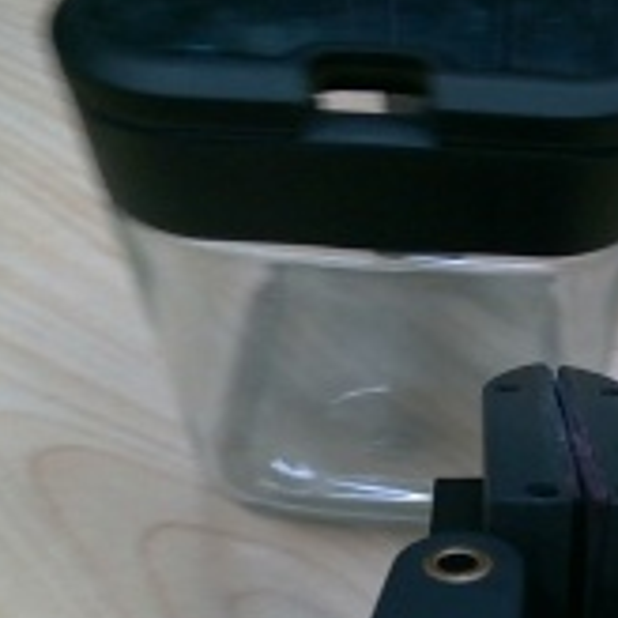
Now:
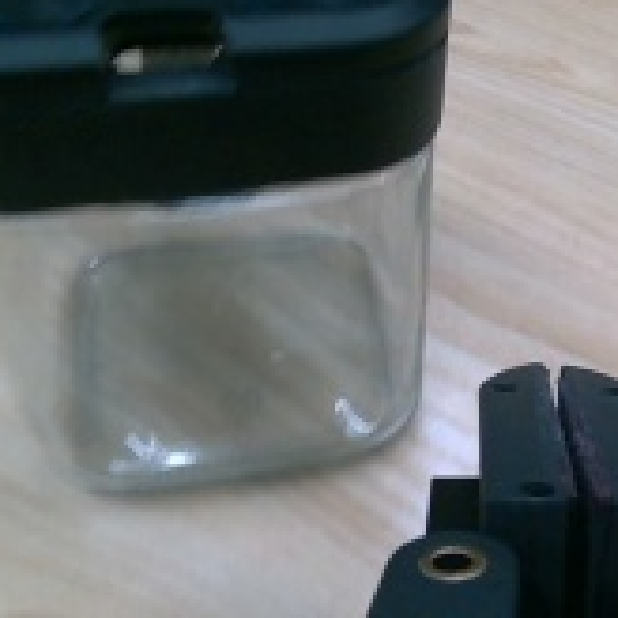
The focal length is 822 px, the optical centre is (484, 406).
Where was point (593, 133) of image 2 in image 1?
out of view
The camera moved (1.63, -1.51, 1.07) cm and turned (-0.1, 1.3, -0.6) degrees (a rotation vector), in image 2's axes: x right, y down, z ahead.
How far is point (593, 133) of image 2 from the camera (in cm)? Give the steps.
Same point in image 1: out of view, so can't triangulate
Estimated depth ≈ 24.3 cm
